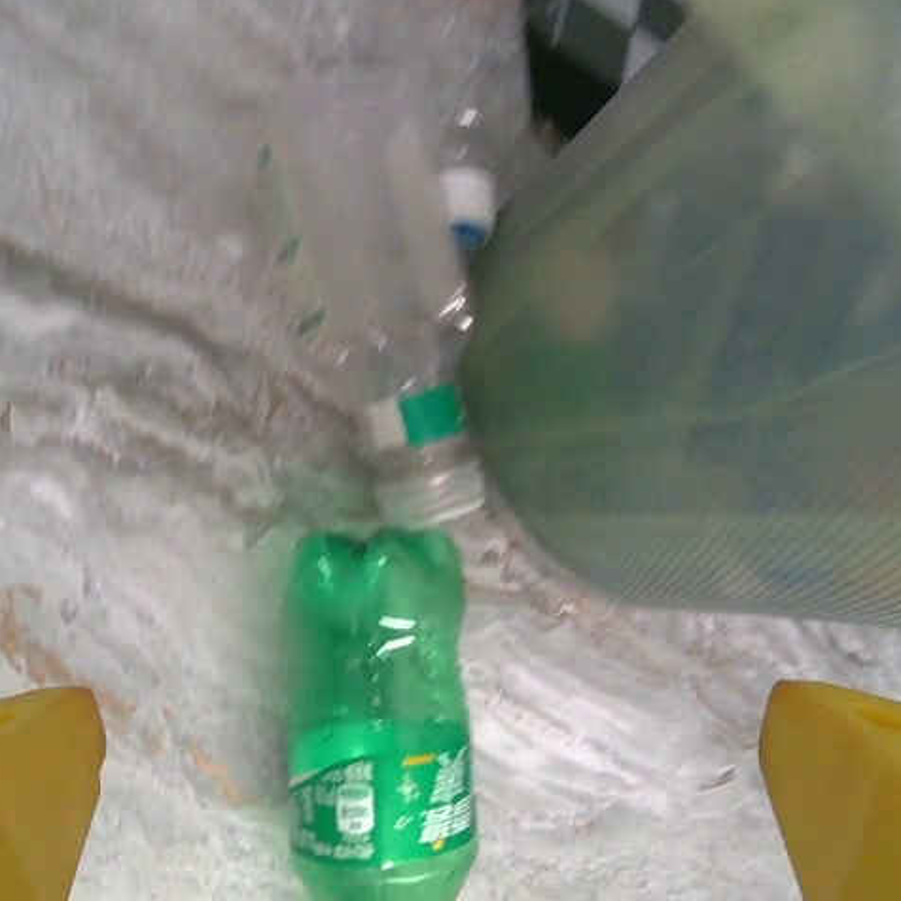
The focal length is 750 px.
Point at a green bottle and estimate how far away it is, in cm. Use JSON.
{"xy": [381, 754], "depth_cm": 22.0}
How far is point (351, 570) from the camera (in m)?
0.24
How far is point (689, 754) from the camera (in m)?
0.34
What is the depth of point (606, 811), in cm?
31.7
